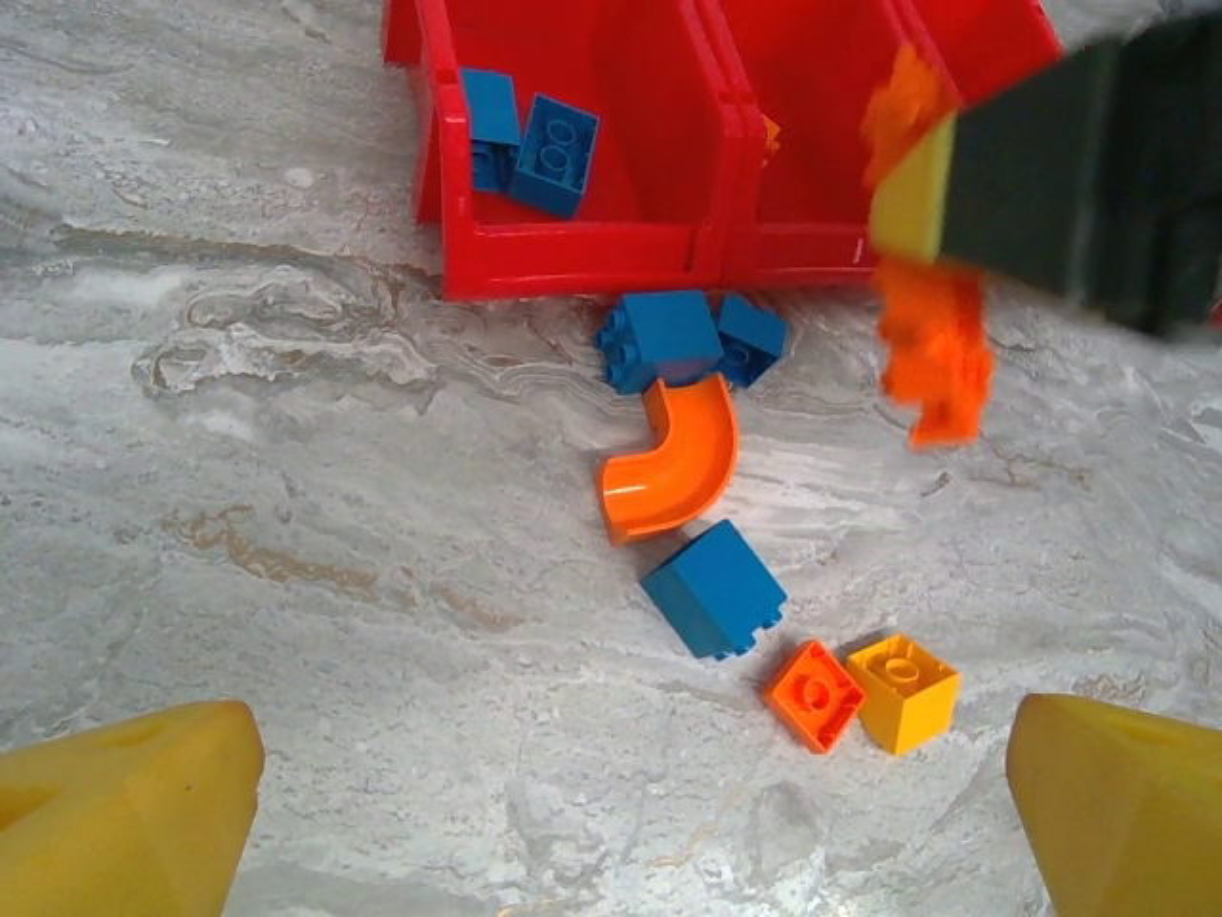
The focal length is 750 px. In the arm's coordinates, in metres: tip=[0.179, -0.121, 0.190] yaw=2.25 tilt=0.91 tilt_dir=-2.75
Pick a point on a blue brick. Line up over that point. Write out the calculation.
Blue brick: at (711, 591)
Where the gripper would land: (441, 770)
Gap right in the image ≈ 0.087 m
Gap up in the image ≈ 0.062 m
Image right, in the arm's axes = (cos(yaw), sin(yaw)) = (cos(2.25), sin(2.25)) = (-0.628, 0.778)
Image up, in the arm's axes = (-sin(yaw), cos(yaw)) = (-0.778, -0.628)
Move = gap right · image right + gap up · image up = 0.087 · (-0.628, 0.778) + 0.062 · (-0.778, -0.628) = (-0.103, 0.029) m
Goal = tip + move = (0.179, -0.121) + (-0.103, 0.029) = (0.076, -0.092) m
Length of the move = √((-0.103)² + 0.029²) = 0.107 m
Lined up to begin with (within 0.02 m)? 0.107 ≥ 0.02, so no
